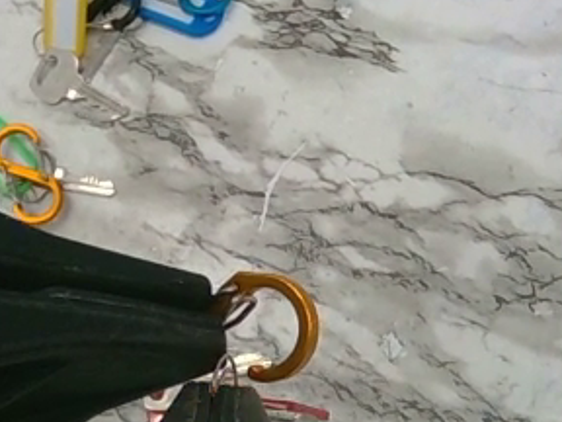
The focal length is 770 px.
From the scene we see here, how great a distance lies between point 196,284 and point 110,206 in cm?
19.2

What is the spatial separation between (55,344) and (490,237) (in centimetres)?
20.9

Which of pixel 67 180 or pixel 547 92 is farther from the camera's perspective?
pixel 67 180

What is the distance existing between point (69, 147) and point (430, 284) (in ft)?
0.565

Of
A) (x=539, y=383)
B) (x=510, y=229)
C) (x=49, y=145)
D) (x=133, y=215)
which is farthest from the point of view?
(x=49, y=145)

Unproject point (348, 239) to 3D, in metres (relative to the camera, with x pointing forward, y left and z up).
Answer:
(0.308, -0.027, -0.012)

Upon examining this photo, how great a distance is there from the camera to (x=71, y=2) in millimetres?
360

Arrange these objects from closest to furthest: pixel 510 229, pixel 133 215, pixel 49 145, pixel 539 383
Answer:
1. pixel 539 383
2. pixel 510 229
3. pixel 133 215
4. pixel 49 145

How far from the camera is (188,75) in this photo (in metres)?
0.350

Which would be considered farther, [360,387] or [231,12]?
[231,12]

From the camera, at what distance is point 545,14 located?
1.065 feet

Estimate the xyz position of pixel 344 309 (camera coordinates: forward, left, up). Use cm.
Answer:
(29.8, -2.5, -3.9)

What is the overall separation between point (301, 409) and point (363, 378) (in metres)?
0.026

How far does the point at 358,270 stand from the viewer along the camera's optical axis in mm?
303

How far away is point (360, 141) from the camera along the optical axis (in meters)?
0.322

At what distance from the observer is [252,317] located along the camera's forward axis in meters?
0.304

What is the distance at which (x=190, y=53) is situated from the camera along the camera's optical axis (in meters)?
0.354

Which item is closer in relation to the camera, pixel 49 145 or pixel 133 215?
pixel 133 215

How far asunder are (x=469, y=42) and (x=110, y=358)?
0.782 feet

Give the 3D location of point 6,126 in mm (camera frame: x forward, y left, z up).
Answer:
(353, 125, 38)

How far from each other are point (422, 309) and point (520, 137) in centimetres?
7.8

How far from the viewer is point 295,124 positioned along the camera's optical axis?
0.331 m

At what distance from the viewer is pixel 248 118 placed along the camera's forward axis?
336 millimetres
